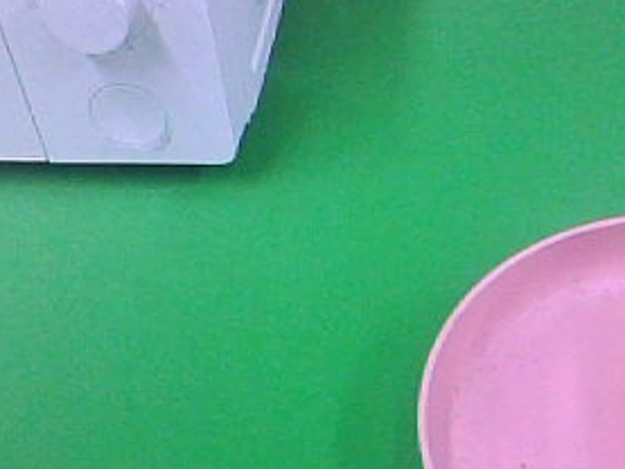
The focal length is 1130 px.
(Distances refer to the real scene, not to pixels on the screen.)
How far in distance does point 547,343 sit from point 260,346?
0.121 meters

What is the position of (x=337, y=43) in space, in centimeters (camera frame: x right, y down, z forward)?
(1.4, -10.4, 62.6)

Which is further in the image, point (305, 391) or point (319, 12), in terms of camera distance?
point (319, 12)

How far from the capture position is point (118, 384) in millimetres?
475

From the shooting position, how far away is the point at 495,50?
0.604 m

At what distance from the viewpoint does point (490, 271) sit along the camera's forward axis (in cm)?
44.5

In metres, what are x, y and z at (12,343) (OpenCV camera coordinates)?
(-0.131, 0.048, 0.501)

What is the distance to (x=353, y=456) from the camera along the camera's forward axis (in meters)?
0.431

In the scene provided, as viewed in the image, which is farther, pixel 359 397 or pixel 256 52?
pixel 256 52

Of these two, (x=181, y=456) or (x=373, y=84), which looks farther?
(x=373, y=84)

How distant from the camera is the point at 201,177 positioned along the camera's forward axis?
0.564m

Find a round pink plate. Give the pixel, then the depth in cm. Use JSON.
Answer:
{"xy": [544, 465], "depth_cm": 41.3}

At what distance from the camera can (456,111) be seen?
0.572 meters

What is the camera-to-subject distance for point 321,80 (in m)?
0.606

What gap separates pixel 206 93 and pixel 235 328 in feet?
0.350

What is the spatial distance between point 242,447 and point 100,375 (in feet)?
0.250

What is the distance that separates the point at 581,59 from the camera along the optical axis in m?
0.588

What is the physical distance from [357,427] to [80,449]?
0.112m
